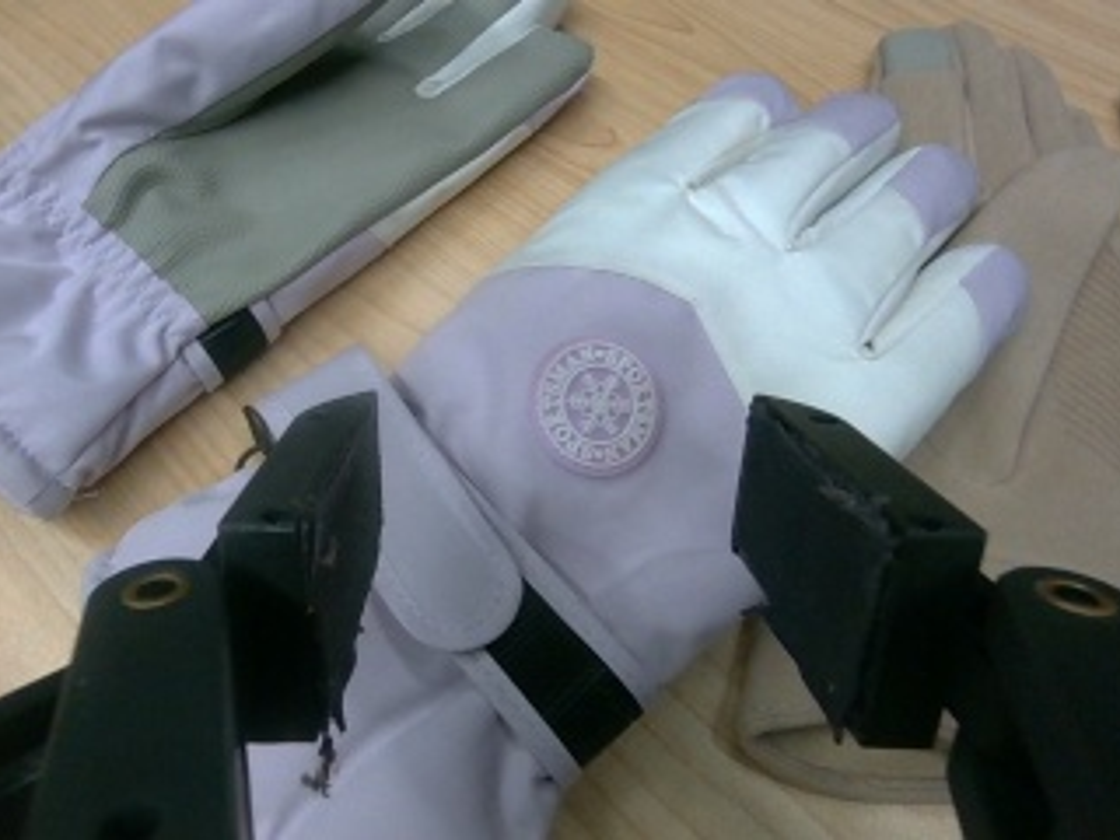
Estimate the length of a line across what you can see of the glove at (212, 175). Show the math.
Actual size: about 8.3 cm
Opposite edges: (119, 56), (311, 300)
Size in the image = sqrt((311 - 119)^2 + (300 - 56)^2) = 310 px
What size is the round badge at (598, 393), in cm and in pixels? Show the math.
Actual size: about 2.9 cm
Opposite edges: (598, 341), (598, 474)
Size in the image = 474 - 341 = 133 px
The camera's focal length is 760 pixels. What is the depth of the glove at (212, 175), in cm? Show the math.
Depth = focal length * actual size / size in the image = 760 * 8.3 / 310 = 20.3 cm
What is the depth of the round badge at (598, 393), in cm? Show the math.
Depth = focal length * actual size / size in the image = 760 * 2.9 / 133 = 16.6 cm
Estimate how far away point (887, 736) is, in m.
0.073
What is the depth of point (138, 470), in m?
0.203
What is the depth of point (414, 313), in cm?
22.4
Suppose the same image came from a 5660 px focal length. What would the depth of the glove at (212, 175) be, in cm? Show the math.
Depth = focal length * actual size / size in the image = 5660 * 8.3 / 310 = 151.5 cm
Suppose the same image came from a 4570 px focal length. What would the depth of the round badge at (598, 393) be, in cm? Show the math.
Depth = focal length * actual size / size in the image = 4570 * 2.9 / 133 = 99.6 cm
